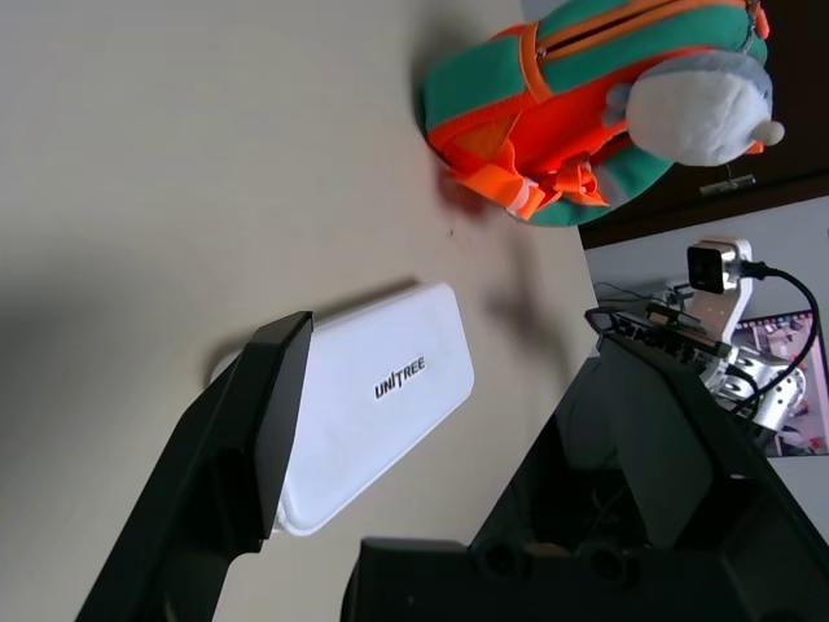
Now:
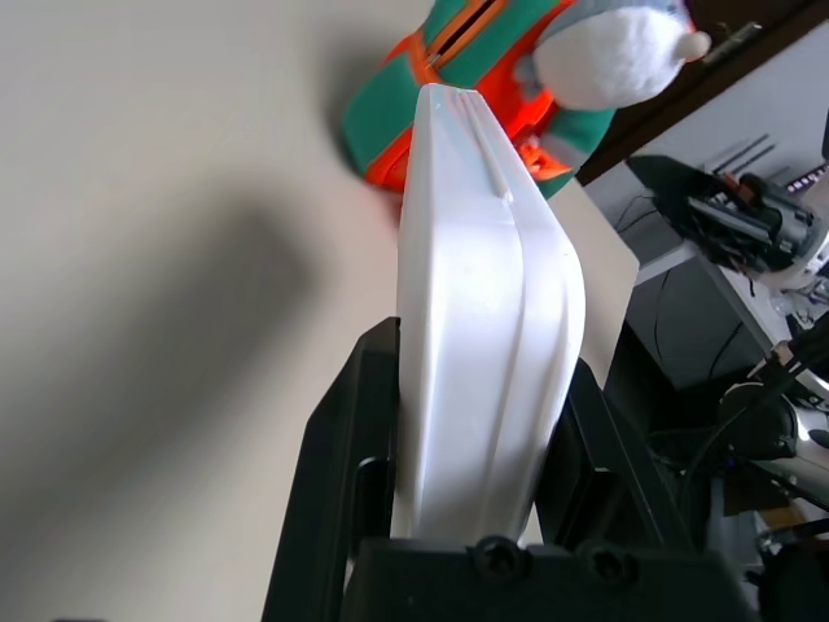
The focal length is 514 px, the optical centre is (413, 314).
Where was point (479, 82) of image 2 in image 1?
[574, 90]
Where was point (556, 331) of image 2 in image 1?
moved
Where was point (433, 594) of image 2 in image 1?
on the gripper
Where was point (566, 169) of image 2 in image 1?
[605, 203]
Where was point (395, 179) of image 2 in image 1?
[453, 148]
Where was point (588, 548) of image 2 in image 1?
on the gripper
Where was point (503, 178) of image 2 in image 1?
moved
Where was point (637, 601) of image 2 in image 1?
on the gripper
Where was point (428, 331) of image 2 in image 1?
moved
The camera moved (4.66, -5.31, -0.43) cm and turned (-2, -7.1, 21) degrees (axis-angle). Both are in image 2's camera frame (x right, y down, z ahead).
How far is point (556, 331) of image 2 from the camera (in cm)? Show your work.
Match in image 1: it moved, so can't triangulate
Depth ≈ 8.1 cm
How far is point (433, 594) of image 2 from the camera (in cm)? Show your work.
Match in image 1: it moves with the camera, so can't triangulate
Depth ≈ 5.7 cm
